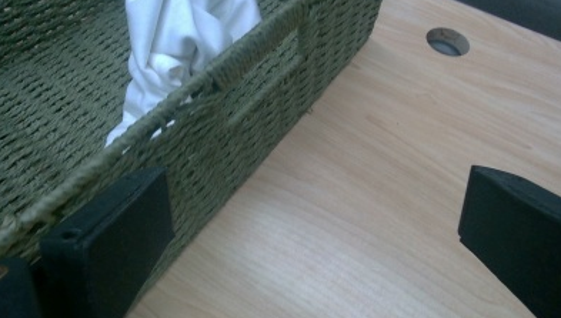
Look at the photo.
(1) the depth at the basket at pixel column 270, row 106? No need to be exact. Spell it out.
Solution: two hundred twenty-one millimetres
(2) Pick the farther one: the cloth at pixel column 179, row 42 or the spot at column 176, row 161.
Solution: the cloth at pixel column 179, row 42
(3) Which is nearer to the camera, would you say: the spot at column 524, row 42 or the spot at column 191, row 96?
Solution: the spot at column 191, row 96
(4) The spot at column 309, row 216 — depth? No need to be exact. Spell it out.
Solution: two hundred thirty-nine millimetres
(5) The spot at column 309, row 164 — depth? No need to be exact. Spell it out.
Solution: two hundred sixty-two millimetres
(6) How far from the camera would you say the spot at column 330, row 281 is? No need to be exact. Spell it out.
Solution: two hundred sixteen millimetres
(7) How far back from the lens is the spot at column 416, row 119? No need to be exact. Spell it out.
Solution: two hundred ninety-one millimetres
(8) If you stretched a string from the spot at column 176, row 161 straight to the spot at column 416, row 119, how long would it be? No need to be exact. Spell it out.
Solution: two hundred twenty-seven millimetres
